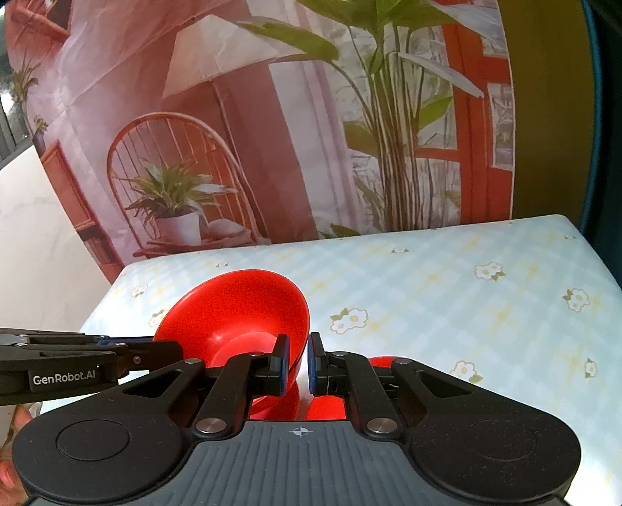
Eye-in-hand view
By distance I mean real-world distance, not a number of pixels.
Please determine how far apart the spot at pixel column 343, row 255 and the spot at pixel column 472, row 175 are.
The spot at pixel column 343, row 255 and the spot at pixel column 472, row 175 are 0.272 m apart.
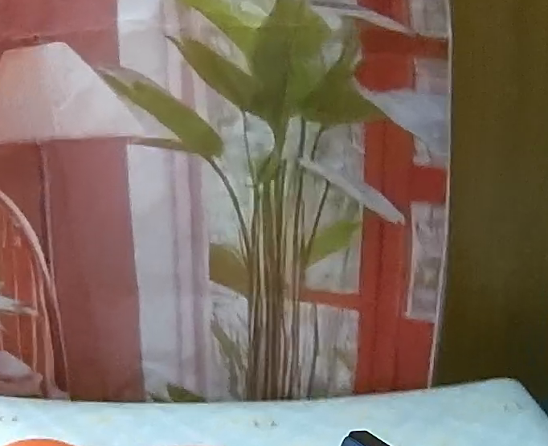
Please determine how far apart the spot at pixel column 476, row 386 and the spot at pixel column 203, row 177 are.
The spot at pixel column 476, row 386 and the spot at pixel column 203, row 177 are 0.449 m apart.
